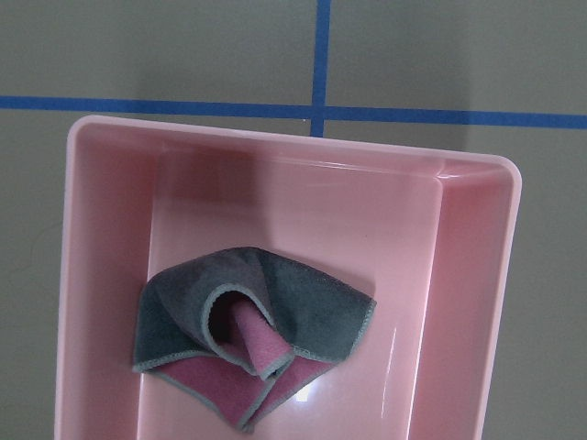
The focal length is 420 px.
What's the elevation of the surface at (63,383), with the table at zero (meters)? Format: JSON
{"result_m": 0.102}
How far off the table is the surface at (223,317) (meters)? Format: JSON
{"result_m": 0.029}
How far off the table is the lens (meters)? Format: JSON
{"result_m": 0.332}
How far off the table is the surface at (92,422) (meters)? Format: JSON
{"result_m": 0.069}
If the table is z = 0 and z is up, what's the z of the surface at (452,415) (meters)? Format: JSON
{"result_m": 0.071}
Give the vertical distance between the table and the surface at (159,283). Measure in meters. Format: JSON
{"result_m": 0.028}
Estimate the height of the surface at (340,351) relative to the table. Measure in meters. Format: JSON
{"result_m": 0.026}
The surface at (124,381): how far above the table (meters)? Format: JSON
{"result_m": 0.029}
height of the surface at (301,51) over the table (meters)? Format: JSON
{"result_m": 0.000}
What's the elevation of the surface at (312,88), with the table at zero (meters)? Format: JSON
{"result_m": 0.000}
